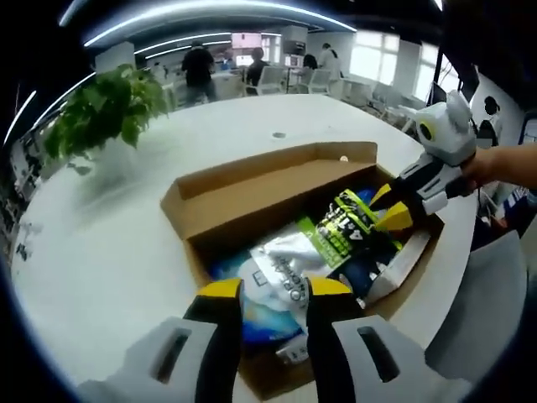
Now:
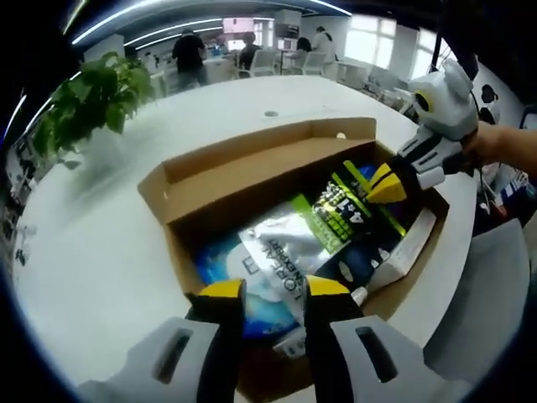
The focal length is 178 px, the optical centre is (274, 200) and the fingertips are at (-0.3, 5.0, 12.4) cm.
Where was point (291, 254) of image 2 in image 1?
[297, 269]
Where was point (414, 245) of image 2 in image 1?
[407, 261]
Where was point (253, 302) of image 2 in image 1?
[260, 311]
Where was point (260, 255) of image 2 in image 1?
[269, 269]
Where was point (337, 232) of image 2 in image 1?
[338, 249]
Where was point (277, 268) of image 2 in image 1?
[284, 281]
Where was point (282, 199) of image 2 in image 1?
[290, 219]
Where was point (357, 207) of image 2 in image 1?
[357, 225]
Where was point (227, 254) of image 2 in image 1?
[239, 268]
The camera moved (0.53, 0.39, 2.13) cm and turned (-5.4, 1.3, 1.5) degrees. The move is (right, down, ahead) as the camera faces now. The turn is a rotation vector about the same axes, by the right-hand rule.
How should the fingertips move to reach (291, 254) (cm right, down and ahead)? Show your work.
In image 1: (297, 269)
Lens distortion: small
Corrected for the turn = (297, 269) rotated by (5.4, -1.3, -1.5) degrees = (294, 250)
Parallax in y = 250 − 254 = -4 px, too small to triangulate
Depth ≈ 16.8 cm
Right of the camera ≈ 1.7 cm
Down from the camera ≈ 5.3 cm
From the fingertips = (right, down, depth) − fingertips = (1.7, 5.3, 16.8) − (-0.3, 5.0, 12.4) = (2.0, 0.3, 4.4) cm
Between the fingers? no
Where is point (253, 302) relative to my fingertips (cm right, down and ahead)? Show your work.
In image 1: (260, 311)
Lens distortion: too large to triangulate
Depth ≈ 14.2 cm
Right of the camera ≈ -1.9 cm
Down from the camera ≈ 9.3 cm
From the fingertips = (right, down, depth) − fingertips = (-1.9, 9.3, 14.2) − (-0.3, 5.0, 12.4) = (-1.6, 4.3, 1.8) cm
Between the fingers? no
